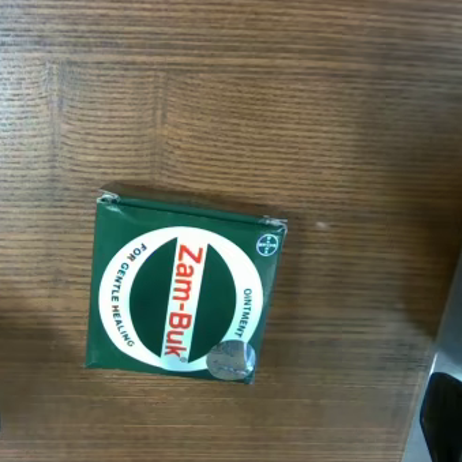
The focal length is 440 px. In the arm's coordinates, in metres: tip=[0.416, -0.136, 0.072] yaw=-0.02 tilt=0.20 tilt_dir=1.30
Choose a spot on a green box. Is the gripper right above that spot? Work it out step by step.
Green box: pixel (186, 258)
Where the gripper would land: (201, 294)
Error right in the picture ≈ -0.005 m
Error up in the picture ≈ 0.013 m
Picture right, in the arm's axes = (cos(yaw), sin(yaw)) = (cos(-0.02), sin(-0.02)) = (1.000, -0.020)
Picture up, in the arm's axes = (-sin(yaw), cos(yaw)) = (0.020, 1.000)
Move = error right × picture right + error up × picture up = -0.005 × (1.000, -0.020) + 0.013 × (0.020, 1.000) = (-0.005, 0.013) m
New position = tip + move = (0.416, -0.136) + (-0.005, 0.013) = (0.411, -0.123) m
Distance to move = √((-0.005)² + 0.013²) = 0.014 m
Lined up (within 0.02 m)? 0.014 < 0.02, so yes
